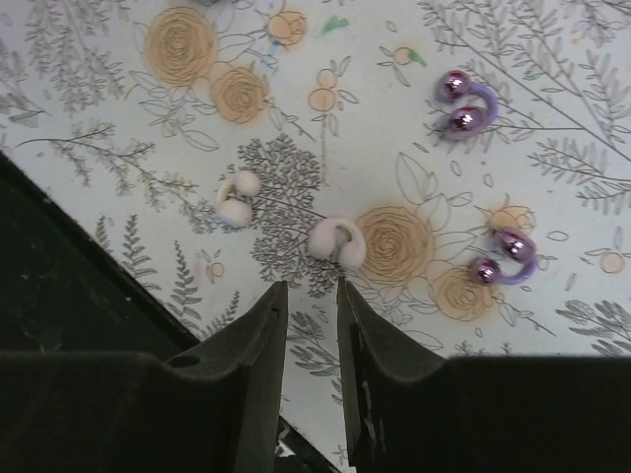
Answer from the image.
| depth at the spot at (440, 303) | 186 mm |
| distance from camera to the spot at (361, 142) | 185 mm |
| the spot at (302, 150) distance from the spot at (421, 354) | 133 mm |
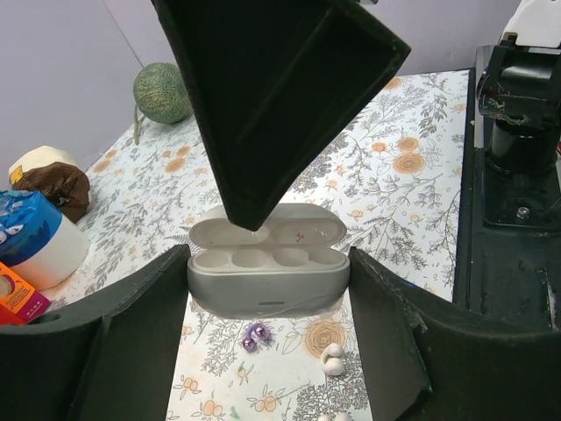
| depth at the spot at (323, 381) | 309 mm |
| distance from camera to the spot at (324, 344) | 332 mm |
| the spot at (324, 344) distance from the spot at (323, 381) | 35 mm |
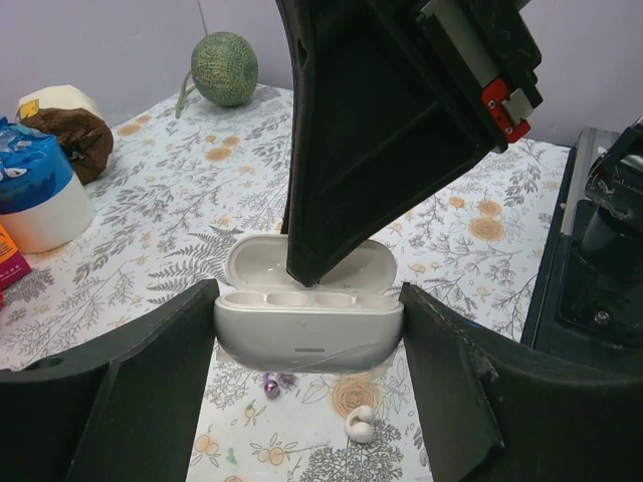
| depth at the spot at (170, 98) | 777 mm |
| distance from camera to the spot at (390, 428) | 311 mm |
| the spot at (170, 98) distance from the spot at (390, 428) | 725 mm |
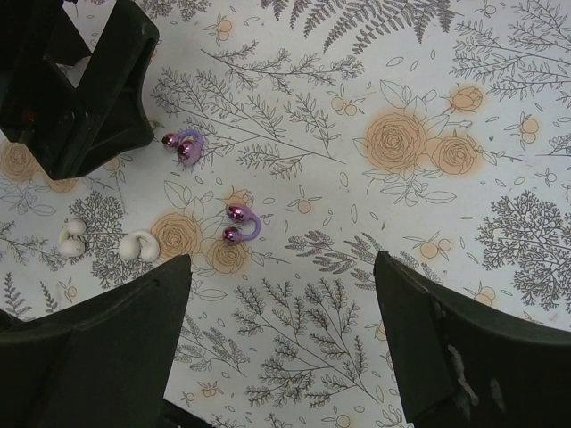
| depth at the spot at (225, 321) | 249 mm |
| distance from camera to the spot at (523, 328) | 73 mm |
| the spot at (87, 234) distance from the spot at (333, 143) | 197 mm |
